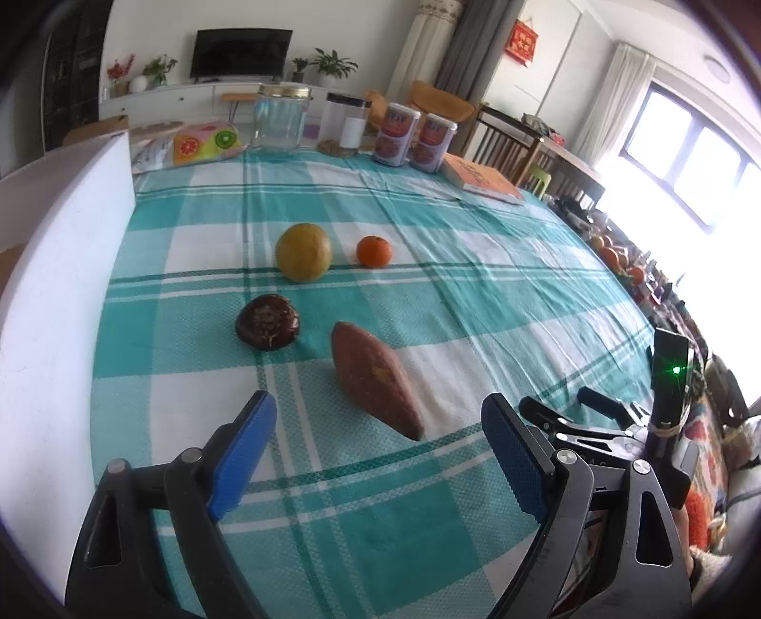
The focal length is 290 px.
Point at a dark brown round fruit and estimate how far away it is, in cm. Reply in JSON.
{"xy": [268, 323], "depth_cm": 18.4}
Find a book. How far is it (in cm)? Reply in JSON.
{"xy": [479, 179], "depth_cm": 56.5}
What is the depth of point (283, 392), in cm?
17.9
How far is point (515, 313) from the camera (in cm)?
31.2
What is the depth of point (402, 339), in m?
0.237
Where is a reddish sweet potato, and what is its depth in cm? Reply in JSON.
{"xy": [371, 373], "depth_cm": 16.9}
